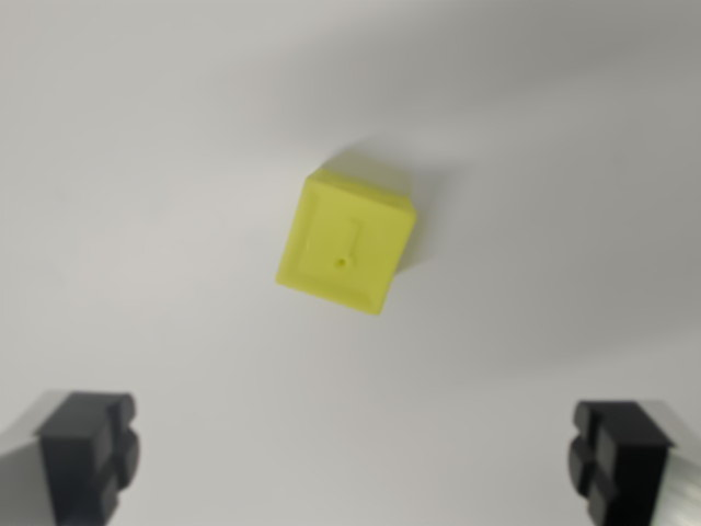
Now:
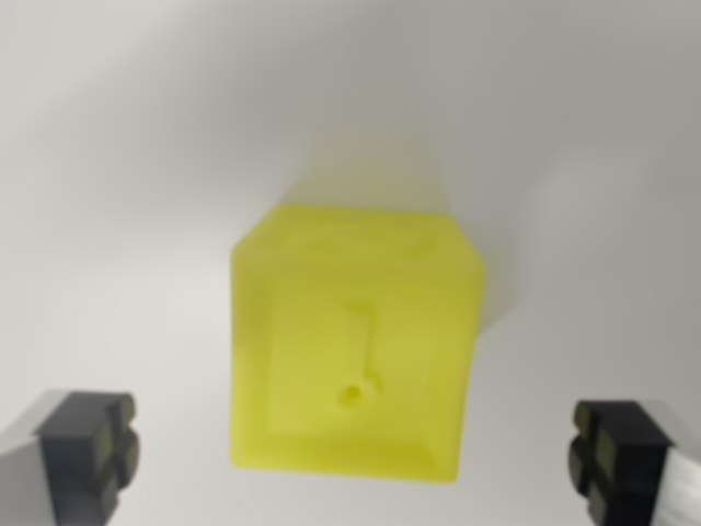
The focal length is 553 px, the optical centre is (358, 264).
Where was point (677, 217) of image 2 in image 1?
[525, 229]
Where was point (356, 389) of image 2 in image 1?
[344, 261]
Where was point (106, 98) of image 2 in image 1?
[246, 90]
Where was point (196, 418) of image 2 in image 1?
[239, 279]
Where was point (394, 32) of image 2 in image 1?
[403, 97]
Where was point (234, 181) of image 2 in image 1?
[300, 151]
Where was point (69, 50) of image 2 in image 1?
[234, 61]
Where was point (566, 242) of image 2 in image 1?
[466, 228]
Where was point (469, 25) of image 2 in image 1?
[441, 104]
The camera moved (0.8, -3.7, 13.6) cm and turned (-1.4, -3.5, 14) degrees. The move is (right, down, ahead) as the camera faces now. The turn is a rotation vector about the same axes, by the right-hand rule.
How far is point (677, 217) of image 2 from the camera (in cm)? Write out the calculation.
In image 1: (525, 229)
Lens distortion: small
Without the rotation = (525, 229) rotated by (1.4, 3.5, -14) degrees = (547, 170)
Shift in x = 547 - 677 = -130 px
Pixels from centre = 547 - 358 = 189 px
Depth = (focal length * move right - pixels from centre * move ahead) / shift = (553 * 0.8 - 189 * 13.6) / (-130) = (442.4 - 2570.4) / (-130) = -2128 / (-130) = 16.4 cm
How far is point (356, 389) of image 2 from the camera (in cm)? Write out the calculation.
In image 1: (344, 261)
Lens distortion: small
Without the rotation = (344, 261) rotated by (1.4, 3.5, -14) degrees = (376, 247)
Shift in y = 247 - 389 = -142 px
Pixels from centre = 247 - 264 = -17 px
Depth = (focal length * move down - pixels from centre * move ahead) / shift = (553 * (-3.7) - (-17) * 13.6) / (-142) = (-2046.1 - (-231.2)) / (-142) = -1814.9 / (-142) = 12.8 cm
